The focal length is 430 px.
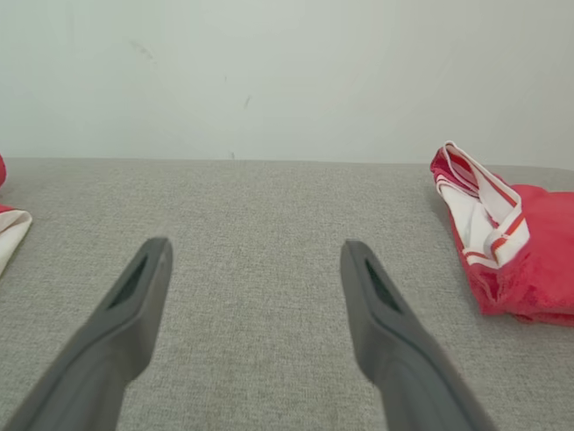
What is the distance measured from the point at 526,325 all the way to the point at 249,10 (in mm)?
526

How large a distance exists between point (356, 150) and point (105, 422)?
0.659 metres

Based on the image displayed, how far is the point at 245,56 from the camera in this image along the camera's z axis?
0.628m

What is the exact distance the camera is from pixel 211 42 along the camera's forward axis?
619mm

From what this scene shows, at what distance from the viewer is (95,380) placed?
7.2cm

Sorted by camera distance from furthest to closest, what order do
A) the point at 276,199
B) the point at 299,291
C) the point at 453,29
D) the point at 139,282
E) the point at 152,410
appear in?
the point at 453,29, the point at 276,199, the point at 299,291, the point at 152,410, the point at 139,282

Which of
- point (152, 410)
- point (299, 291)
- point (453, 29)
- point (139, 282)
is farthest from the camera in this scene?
point (453, 29)

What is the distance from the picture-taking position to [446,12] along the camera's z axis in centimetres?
58.9

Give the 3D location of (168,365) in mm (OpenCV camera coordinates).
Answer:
(-57, 72, 211)

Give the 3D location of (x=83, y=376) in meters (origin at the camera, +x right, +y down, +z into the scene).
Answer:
(-0.034, 0.026, 0.071)

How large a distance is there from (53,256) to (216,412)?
15.9 cm

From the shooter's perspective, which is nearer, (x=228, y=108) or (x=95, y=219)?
(x=95, y=219)

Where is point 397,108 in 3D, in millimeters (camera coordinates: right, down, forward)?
(166, -162, 661)

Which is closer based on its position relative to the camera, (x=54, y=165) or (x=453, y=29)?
(x=54, y=165)

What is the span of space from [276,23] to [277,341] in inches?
19.94

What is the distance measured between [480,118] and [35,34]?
0.688 metres

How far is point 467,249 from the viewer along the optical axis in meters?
0.262

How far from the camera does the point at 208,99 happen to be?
0.663 meters

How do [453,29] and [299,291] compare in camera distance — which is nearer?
[299,291]

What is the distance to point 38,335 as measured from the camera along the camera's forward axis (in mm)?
222

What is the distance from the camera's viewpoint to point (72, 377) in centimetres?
7.0

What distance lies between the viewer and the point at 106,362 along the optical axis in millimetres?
76

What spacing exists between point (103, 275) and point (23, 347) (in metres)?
0.060
